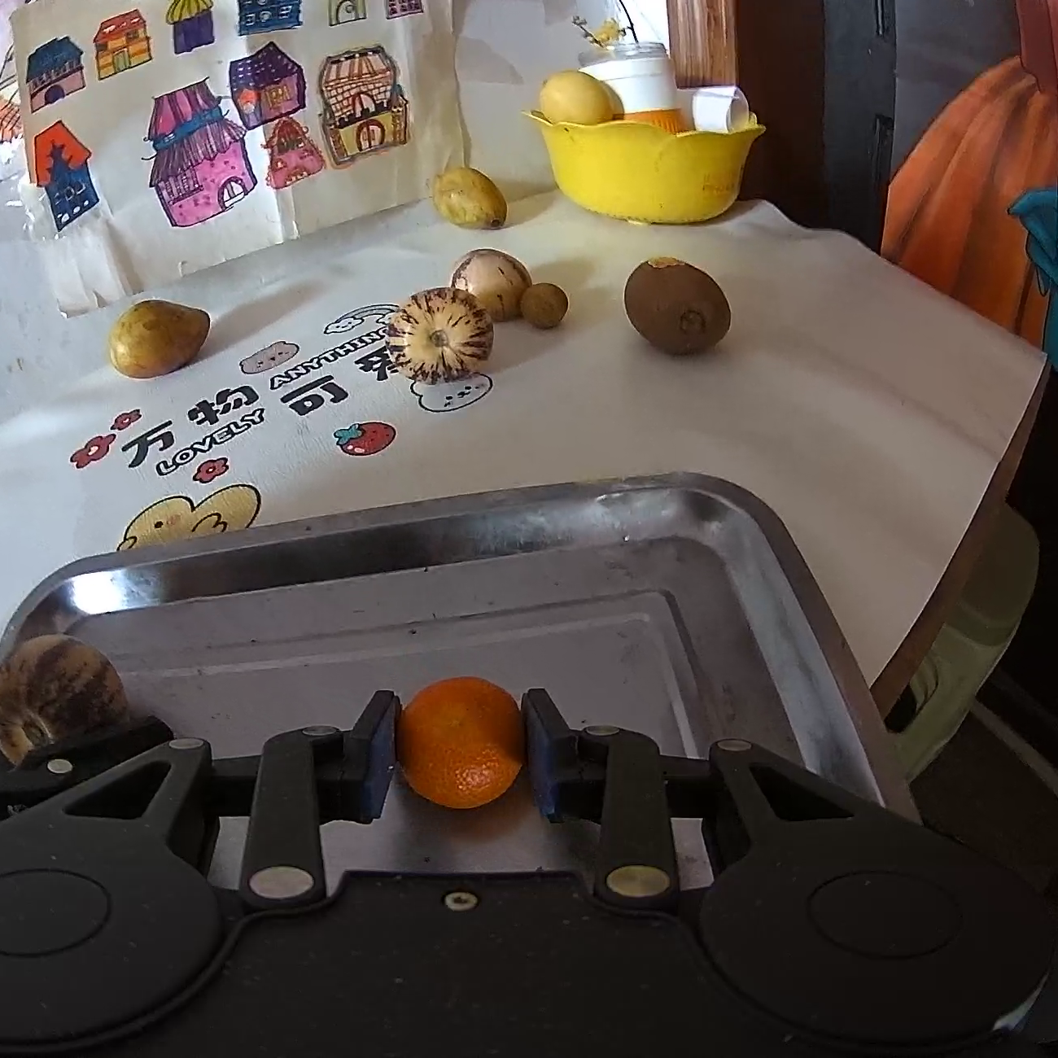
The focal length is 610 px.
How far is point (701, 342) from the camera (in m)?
0.287
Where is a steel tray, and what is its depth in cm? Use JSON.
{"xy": [764, 553], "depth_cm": 18.6}
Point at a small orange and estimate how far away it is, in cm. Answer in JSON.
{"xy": [461, 744], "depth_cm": 12.8}
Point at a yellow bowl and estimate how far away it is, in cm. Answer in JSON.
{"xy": [657, 175], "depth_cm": 39.5}
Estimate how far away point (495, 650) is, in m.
0.192
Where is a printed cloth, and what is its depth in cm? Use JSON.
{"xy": [698, 424], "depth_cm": 26.3}
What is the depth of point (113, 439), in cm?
32.4
